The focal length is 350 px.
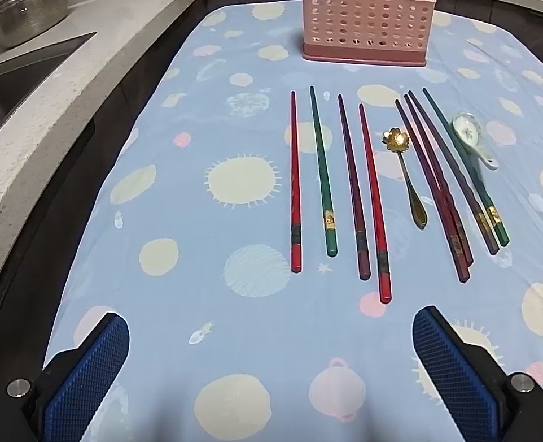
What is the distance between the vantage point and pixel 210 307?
23.8 centimetres

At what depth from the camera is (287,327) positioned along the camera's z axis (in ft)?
0.739

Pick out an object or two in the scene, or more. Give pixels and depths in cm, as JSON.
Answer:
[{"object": "gold flower-headed spoon", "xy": [408, 177], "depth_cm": 30.3}, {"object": "pink perforated utensil holder", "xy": [366, 13], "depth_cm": 38.7}, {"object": "white ceramic spoon", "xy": [473, 140], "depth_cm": 32.6}, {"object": "blue patterned cloth", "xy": [256, 352], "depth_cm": 21.5}]

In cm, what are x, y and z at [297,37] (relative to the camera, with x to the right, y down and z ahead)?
(4.2, -29.4, 50.4)

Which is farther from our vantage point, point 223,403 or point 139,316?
point 139,316

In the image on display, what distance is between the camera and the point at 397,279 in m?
0.240

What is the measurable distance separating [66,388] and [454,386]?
0.332 ft

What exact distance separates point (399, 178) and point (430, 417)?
0.680 ft

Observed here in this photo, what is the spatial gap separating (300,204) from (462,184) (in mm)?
158

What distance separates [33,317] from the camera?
274 millimetres

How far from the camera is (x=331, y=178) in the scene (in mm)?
308

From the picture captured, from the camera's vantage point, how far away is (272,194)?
0.989ft

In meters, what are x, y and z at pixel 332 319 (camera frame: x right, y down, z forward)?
(0.041, 0.067, 0.226)

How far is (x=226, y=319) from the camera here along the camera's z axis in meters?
0.232

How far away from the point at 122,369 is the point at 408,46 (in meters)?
0.505

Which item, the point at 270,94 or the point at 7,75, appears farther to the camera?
the point at 7,75

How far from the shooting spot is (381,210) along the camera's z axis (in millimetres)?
278

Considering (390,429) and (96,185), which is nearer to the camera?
(390,429)
